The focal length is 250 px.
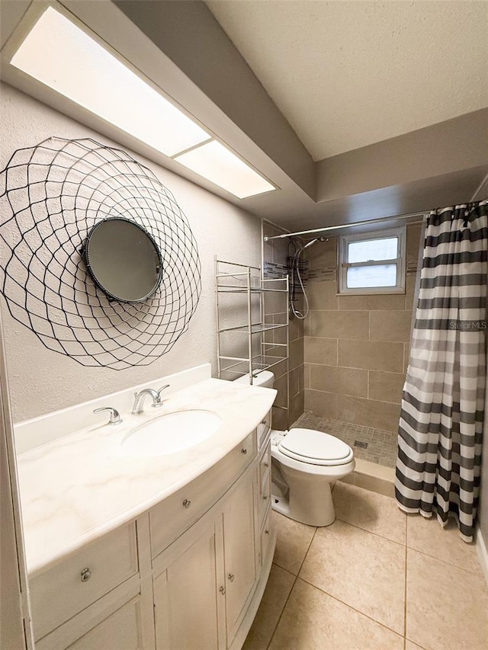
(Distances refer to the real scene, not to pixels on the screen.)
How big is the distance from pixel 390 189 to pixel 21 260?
1949mm

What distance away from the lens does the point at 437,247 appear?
1.59m

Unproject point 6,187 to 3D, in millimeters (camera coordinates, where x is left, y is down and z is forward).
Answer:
(780, -453, 826)

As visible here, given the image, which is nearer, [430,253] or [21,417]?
[21,417]

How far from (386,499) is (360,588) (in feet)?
2.37

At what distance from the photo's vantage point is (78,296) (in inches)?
39.8

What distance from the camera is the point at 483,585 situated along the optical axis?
1.25 m

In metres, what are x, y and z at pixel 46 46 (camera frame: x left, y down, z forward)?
(0.58, -0.83, 0.74)

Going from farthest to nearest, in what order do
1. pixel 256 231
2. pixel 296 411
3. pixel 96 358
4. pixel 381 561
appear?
pixel 296 411 → pixel 256 231 → pixel 381 561 → pixel 96 358

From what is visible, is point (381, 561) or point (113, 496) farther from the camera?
point (381, 561)

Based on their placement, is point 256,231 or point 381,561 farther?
point 256,231

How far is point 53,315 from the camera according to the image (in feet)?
3.10

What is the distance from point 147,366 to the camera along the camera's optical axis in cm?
128

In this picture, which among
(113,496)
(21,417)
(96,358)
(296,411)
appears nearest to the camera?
(113,496)

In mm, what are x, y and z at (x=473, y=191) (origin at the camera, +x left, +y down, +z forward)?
(-1531, -889, 1675)

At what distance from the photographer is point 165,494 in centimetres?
63

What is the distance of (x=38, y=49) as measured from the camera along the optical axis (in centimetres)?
75

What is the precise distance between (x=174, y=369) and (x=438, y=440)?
172cm

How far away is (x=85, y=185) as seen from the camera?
1.03m

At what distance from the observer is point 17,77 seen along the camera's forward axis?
806 millimetres

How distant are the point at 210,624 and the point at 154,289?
1304 mm

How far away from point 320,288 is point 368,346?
79cm

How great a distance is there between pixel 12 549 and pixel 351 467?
1.63 m
